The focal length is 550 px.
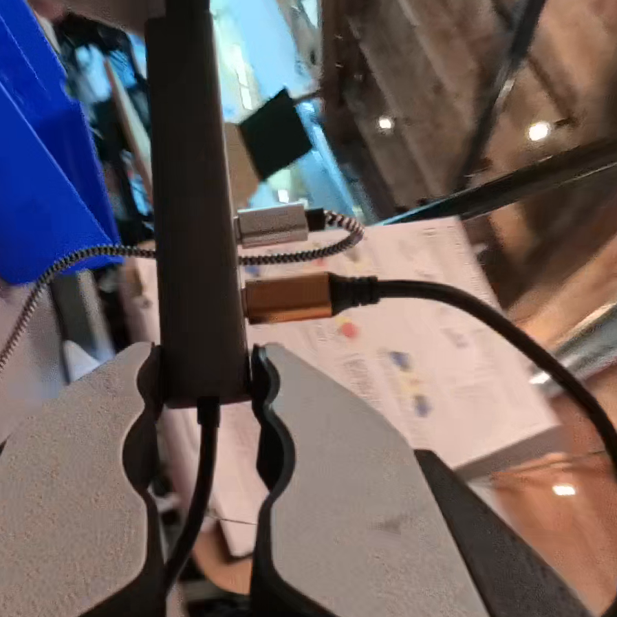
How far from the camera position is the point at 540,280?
4.397 metres

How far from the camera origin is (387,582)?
70 mm

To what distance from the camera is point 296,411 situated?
0.103m

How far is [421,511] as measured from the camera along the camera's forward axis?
8.3 cm

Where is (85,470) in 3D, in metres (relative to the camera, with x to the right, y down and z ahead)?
(-0.036, 0.026, 0.081)

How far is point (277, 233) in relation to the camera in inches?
5.92

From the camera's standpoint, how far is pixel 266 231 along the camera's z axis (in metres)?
0.150

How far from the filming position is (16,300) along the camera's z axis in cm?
46.0

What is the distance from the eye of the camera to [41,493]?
2.96 inches

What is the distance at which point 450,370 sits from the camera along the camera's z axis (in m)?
0.636
